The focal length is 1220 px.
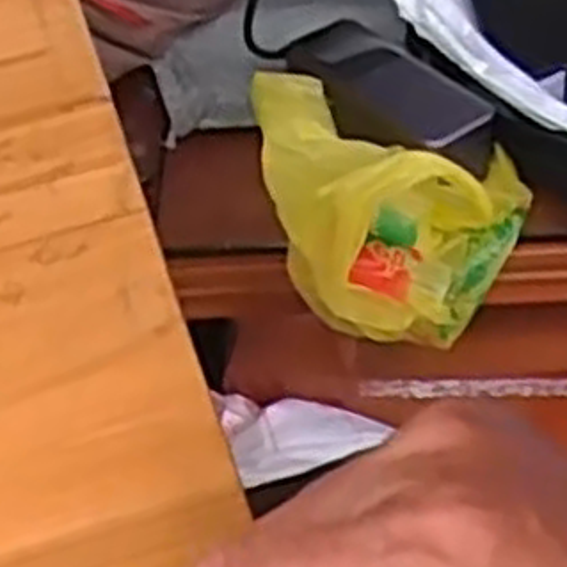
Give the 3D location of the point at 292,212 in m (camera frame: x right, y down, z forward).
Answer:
(0.005, -0.035, 0.607)

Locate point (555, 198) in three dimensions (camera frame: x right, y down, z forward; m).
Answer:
(0.153, -0.048, 0.684)

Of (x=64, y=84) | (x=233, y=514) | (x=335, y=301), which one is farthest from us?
(x=335, y=301)

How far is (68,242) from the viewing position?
1.337 ft

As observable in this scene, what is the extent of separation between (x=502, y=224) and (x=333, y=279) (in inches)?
4.75

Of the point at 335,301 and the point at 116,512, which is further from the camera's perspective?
the point at 335,301

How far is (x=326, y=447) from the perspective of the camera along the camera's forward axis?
31.33 inches

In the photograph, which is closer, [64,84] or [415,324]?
[64,84]

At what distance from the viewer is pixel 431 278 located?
0.646m

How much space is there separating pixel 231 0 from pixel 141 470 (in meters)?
0.530

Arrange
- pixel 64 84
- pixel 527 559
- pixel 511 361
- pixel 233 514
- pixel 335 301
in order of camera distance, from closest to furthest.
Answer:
pixel 527 559 < pixel 233 514 < pixel 64 84 < pixel 335 301 < pixel 511 361

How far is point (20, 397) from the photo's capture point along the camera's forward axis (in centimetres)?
36.6

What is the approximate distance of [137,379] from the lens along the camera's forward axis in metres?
0.365

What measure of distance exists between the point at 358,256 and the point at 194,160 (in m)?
0.185

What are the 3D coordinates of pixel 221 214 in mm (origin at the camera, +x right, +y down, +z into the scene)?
(-38, -42, 770)

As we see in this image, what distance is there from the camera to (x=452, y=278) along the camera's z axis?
0.653 m

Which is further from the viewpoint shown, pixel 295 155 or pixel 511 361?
pixel 511 361

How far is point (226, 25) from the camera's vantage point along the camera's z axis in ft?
2.688

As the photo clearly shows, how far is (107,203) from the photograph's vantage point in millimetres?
417

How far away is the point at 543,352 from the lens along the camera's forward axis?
0.784 m

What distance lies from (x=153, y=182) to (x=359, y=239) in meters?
0.191

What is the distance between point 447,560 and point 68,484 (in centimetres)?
15.8

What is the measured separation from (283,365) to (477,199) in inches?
9.05
